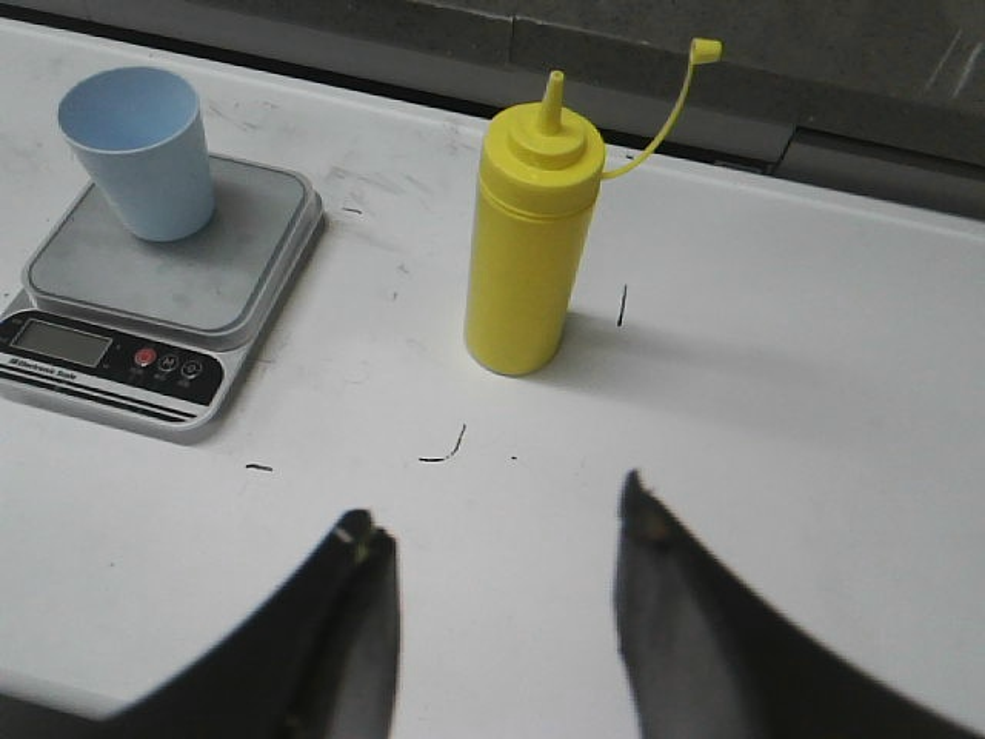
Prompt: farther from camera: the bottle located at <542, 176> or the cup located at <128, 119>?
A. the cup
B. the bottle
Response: A

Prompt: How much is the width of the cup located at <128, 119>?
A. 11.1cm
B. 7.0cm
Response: B

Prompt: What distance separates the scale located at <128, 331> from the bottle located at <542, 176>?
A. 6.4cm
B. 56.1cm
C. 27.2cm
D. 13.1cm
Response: C

